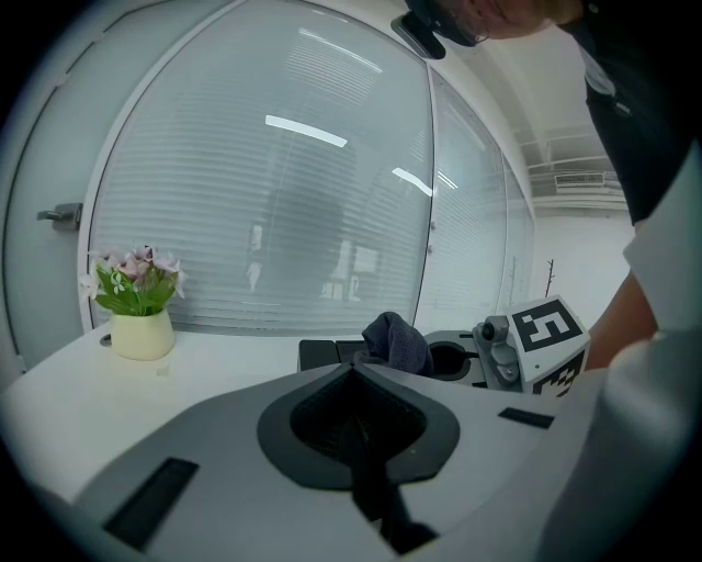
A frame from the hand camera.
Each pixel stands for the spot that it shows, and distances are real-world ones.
The vector from the spot at pixel (223, 173) to the spot at pixel (358, 205) has a length of 355mm.
The spot at pixel (302, 157) and the spot at pixel (378, 288) sit about 434mm from each other.
A straight line from the spot at pixel (442, 240) to the spot at pixel (247, 359) would be 748mm long.
The spot at pixel (442, 240) lies at roughly 623mm from the camera.
The distance between the lens and the spot at pixel (358, 205) is 446mm.
Between the spot at pixel (378, 288) and the spot at pixel (302, 157), the nearer to the camera turns out to be the spot at pixel (302, 157).
The range from the camera to the spot at pixel (247, 359) is 272mm.
The spot at pixel (260, 236) appears at a camera distance of 352mm.
